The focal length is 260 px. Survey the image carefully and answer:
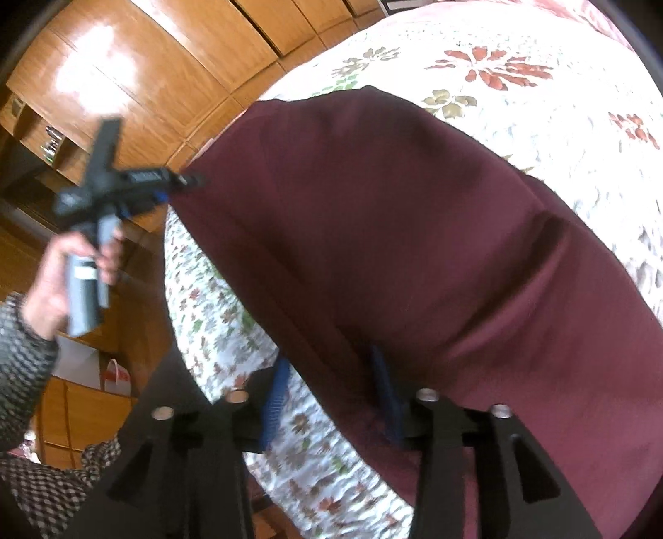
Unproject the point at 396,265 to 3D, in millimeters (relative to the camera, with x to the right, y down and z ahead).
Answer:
(35, -9, 134)

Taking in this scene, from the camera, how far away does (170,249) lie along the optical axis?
0.976 feet

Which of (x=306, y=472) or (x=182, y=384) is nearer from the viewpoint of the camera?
(x=306, y=472)

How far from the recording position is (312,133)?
0.644ft

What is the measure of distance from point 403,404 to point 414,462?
51 millimetres

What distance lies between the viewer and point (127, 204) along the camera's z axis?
0.686ft

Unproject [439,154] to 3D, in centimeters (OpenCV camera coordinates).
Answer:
(7.1, -8.4, 14.0)

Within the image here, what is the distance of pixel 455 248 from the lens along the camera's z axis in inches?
4.85

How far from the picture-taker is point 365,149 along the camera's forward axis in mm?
168

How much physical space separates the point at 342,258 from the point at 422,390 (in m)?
0.091

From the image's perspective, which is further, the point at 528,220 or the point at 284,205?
the point at 284,205

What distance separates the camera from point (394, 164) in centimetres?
15.4

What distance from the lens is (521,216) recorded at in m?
0.112

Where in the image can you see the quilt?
[539, 104]

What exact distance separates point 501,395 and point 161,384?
11.65 inches

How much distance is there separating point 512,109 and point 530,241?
157 mm

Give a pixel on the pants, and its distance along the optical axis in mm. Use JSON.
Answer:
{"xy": [414, 249], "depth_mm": 132}

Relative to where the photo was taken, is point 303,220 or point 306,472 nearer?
point 306,472

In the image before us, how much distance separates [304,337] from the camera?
13.8 centimetres
